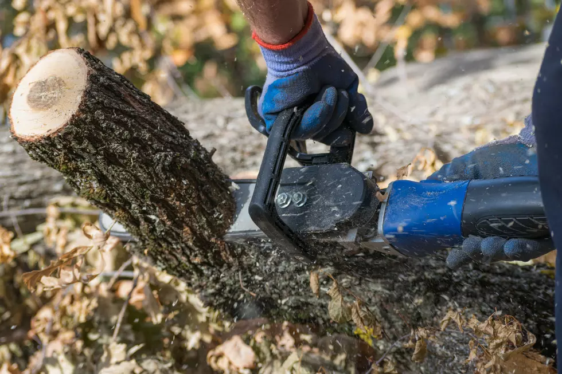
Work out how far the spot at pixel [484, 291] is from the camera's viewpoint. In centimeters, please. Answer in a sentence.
The spot at pixel [484, 291] appears at a camera distance of 69.0 cm.
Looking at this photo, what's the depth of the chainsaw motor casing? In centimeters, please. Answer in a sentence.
The chainsaw motor casing sits 61.4 cm from the camera.
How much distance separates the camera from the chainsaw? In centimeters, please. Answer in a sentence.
From where the picture was taken, the chainsaw is about 59.4 cm away.
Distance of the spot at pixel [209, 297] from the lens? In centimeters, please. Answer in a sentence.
The distance from the camera to the spot at pixel [209, 297] is 75.2 cm.
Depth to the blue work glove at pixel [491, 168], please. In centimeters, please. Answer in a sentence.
The camera is separated from the blue work glove at pixel [491, 168] by 60.8 cm.
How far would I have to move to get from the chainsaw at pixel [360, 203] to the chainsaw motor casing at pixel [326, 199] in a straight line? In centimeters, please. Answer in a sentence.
As the crow flies, the chainsaw at pixel [360, 203] to the chainsaw motor casing at pixel [326, 199] is 3.9 cm.
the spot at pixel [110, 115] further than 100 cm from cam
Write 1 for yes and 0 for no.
0
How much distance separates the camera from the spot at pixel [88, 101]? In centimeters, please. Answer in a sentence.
The distance from the camera to the spot at pixel [88, 101] comes out to 56.4 cm.
